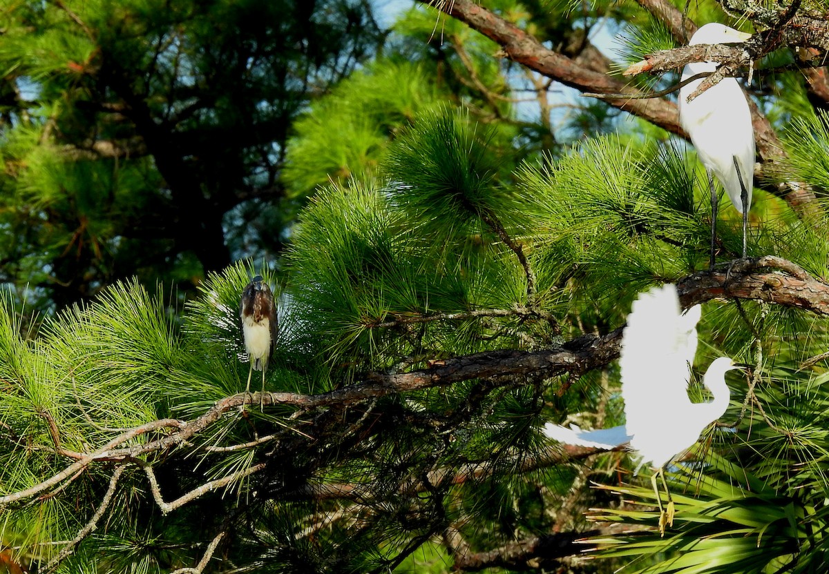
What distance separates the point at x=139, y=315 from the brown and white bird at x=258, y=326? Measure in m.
approximately 0.31 m
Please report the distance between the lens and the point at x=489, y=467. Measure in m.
approximately 3.49 m
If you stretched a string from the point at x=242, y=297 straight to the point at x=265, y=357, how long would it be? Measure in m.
approximately 0.19 m
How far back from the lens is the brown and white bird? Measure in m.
approximately 3.34 m
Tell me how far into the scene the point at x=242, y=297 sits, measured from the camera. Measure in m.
approximately 3.43 m
